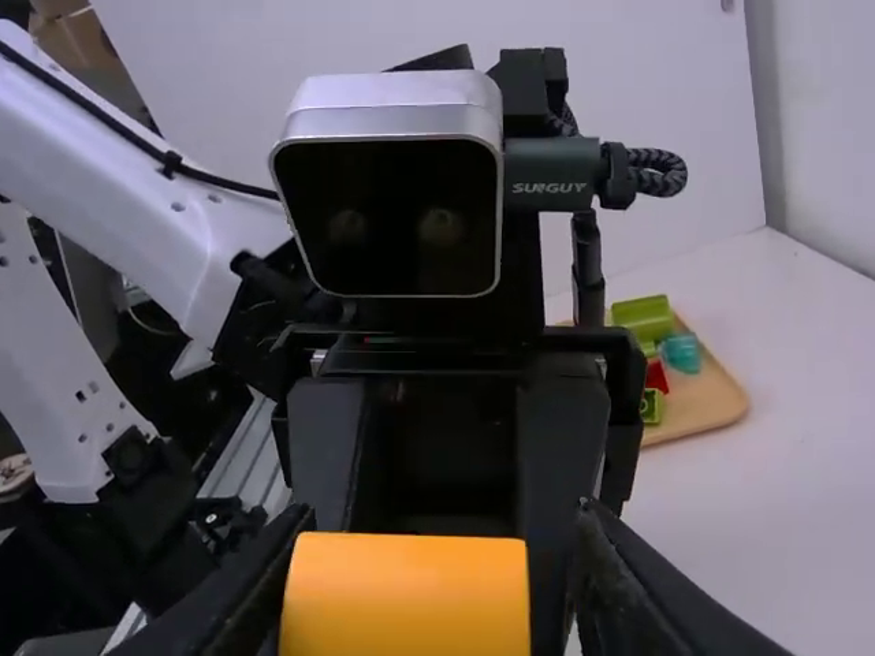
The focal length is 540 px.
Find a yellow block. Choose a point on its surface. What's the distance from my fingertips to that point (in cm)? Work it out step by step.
Where the fingertips would meet: pixel (443, 531), depth ≈ 9.5 cm
Yellow block: pixel (365, 595), depth ≈ 6.8 cm
Forward = object depth - fingertip depth = 6.8 - 9.5 = -2.7 cm
Right of the fingertips ≈ -1.0 cm
Down from the fingertips ≈ -0.1 cm
Distance = √(forward² + right² + down²) = √((-2.7)² + (-1.0)² + (-0.1)²) = 2.9 cm
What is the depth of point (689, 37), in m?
0.68
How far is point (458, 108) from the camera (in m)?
0.10
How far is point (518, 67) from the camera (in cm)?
11.2
